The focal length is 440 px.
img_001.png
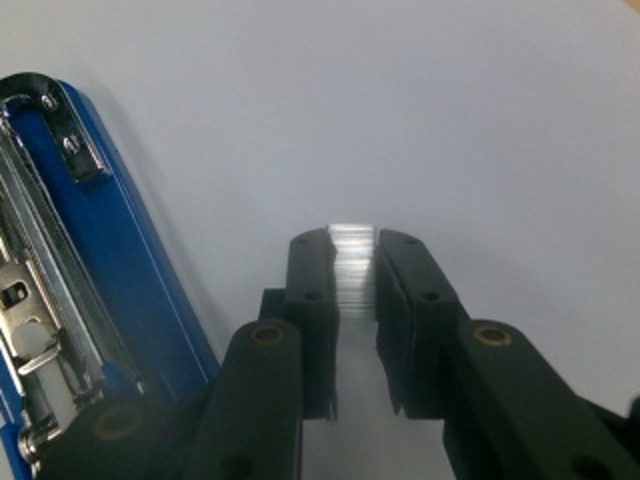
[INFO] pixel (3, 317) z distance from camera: 9.4 centimeters
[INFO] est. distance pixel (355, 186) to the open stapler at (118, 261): 7.1 centimeters
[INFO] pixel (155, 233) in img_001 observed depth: 12.8 centimeters
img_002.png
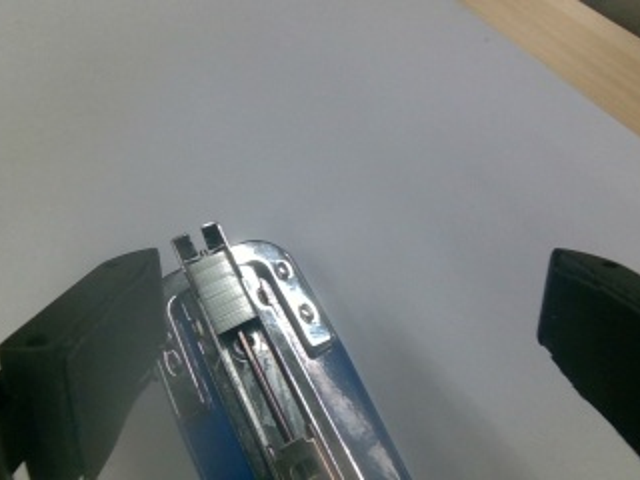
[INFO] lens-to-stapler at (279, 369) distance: 12.0 centimeters
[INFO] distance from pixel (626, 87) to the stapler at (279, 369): 26.3 centimeters
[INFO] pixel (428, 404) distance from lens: 14.4 centimeters
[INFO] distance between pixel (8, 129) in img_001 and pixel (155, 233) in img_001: 4.6 centimeters
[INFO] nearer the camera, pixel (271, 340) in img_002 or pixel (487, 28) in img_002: pixel (271, 340) in img_002
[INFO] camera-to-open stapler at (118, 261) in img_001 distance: 11.7 centimeters
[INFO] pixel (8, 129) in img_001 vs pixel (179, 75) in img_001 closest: pixel (8, 129) in img_001
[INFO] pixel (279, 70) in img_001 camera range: 14.7 centimeters
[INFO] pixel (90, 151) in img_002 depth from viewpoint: 19.6 centimeters
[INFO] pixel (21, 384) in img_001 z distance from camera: 9.1 centimeters
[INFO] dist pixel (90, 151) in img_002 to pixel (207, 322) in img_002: 11.8 centimeters
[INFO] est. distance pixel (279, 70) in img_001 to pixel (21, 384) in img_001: 11.6 centimeters
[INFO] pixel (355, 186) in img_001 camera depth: 13.4 centimeters
